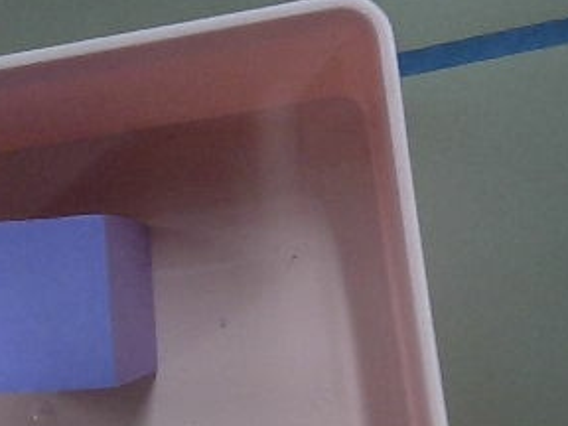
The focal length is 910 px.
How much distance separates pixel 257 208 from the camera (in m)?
0.374

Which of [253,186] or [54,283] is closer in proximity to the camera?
[54,283]

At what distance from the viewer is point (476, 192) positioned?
36.6 centimetres

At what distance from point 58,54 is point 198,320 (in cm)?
13.5

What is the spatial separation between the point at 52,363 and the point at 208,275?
8.1cm

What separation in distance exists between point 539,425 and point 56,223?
20.2 cm

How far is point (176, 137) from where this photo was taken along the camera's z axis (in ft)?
1.247

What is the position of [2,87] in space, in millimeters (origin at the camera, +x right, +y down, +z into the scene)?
(-93, -41, 305)

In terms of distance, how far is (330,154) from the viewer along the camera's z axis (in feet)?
1.220

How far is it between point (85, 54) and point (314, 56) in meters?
0.079

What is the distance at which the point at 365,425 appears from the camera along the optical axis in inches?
14.35

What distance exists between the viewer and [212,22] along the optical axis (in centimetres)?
27.7

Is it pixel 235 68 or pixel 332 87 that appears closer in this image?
pixel 235 68

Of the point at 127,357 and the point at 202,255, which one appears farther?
the point at 202,255

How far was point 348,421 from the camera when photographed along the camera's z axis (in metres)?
0.365

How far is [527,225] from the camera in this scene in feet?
1.192

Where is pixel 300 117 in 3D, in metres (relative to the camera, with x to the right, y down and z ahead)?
(0.007, -0.039, 0.374)

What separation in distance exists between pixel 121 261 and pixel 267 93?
8.5 centimetres

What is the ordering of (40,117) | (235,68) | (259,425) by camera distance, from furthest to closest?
(259,425)
(40,117)
(235,68)

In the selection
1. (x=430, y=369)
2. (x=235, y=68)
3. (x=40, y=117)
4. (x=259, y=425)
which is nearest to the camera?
(x=430, y=369)

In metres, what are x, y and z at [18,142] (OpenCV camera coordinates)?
(-0.110, -0.029, 0.379)

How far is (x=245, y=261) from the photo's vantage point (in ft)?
1.226

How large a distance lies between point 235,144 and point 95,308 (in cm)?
9.7
